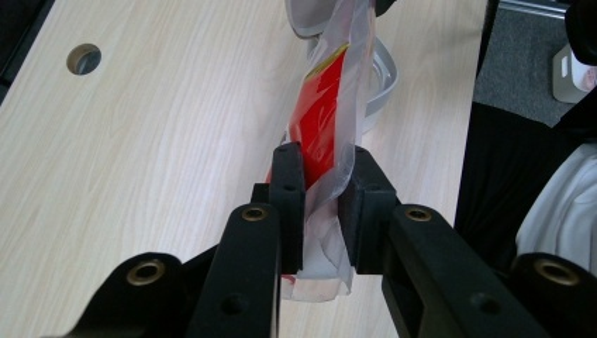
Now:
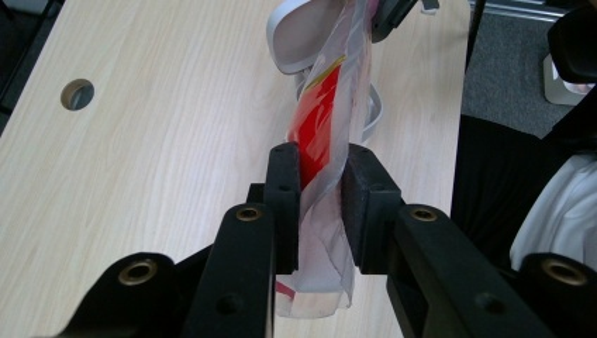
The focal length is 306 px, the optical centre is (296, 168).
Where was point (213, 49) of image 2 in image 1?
[224, 19]
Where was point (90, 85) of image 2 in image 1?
[97, 50]
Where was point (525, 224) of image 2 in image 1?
[532, 210]
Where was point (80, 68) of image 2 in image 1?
[88, 32]
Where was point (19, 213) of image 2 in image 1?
[21, 175]
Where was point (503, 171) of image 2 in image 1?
[512, 156]
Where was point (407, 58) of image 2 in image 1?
[421, 36]
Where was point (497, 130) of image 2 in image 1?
[507, 116]
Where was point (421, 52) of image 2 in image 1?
[436, 31]
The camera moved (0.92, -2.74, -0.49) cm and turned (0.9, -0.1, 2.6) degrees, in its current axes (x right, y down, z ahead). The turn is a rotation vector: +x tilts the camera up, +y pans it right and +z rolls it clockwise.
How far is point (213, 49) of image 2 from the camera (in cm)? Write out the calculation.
Same point in image 1: (224, 19)
Lens distortion: small
Corrected for the turn = (224, 19) rotated by (-0.9, 0.1, -2.6) degrees = (219, 28)
Parallax in y = 28 − 49 = -21 px
Pixels from centre = 28 − 168 = -140 px
Depth = (focal length × move down − pixels from centre × move ahead) / parallax = (306 × (-2.74) − (-140) × (-0.49)) / (-21) = (-838.44 − 68.6) / (-21) = -907.04 / (-21) = 43.2 cm
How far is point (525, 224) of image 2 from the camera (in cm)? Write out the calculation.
Same point in image 1: (532, 210)
Lens distortion: small
Corrected for the turn = (532, 210) rotated by (-0.9, 0.1, -2.6) degrees = (535, 204)
Parallax in y = 204 − 224 = -20 px
Pixels from centre = 204 − 168 = 36 px
Depth = (focal length × move down − pixels from centre × move ahead) / parallax = (306 × (-2.74) − 36 × (-0.49)) / (-20) = (-838.44 − (-17.64)) / (-20) = -820.8 / (-20) = 41.0 cm
